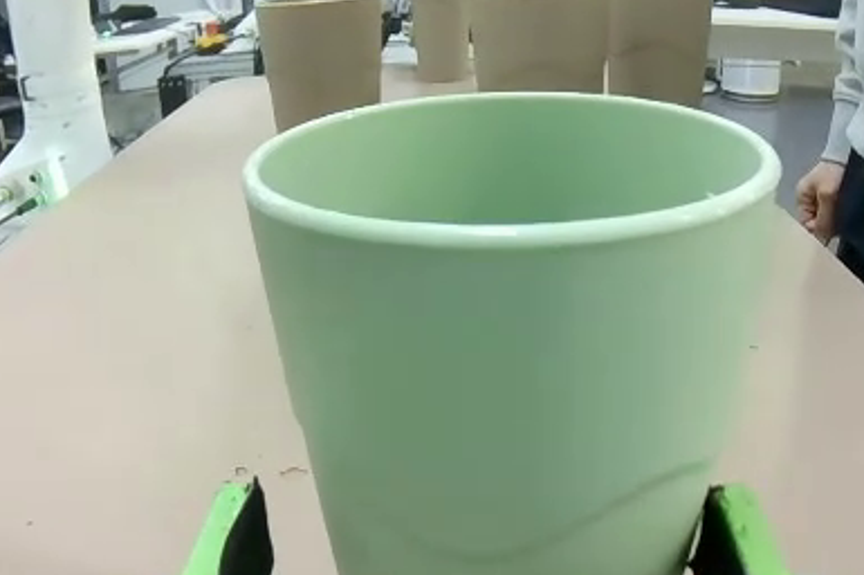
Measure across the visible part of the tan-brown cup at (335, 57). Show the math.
Physical span: about 7.8 cm
Edge pixels: (265, 66), (379, 52)
Span in the image = sqrt((379 - 265)^2 + (66 - 52)^2) = 115 px
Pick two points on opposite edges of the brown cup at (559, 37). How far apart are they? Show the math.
Physical span: about 8.4 cm
Edge pixels: (474, 36), (606, 39)
Span in the image = sqrt((606 - 474)^2 + (39 - 36)^2) = 132 px
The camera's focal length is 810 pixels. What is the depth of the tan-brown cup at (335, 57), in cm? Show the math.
Distance = focal length * physical span / span in the image = 810 * 7.8 / 115 = 54.9 cm
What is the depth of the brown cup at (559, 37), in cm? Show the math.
Distance = focal length * physical span / span in the image = 810 * 8.4 / 132 = 51.5 cm
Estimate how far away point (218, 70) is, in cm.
262.2
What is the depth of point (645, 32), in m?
0.563
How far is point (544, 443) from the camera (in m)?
0.087
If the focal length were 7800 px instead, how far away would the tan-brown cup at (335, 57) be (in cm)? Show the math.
Distance = focal length * physical span / span in the image = 7800 * 7.8 / 115 = 529.0 cm
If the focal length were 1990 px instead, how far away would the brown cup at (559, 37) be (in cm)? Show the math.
Distance = focal length * physical span / span in the image = 1990 * 8.4 / 132 = 126.6 cm
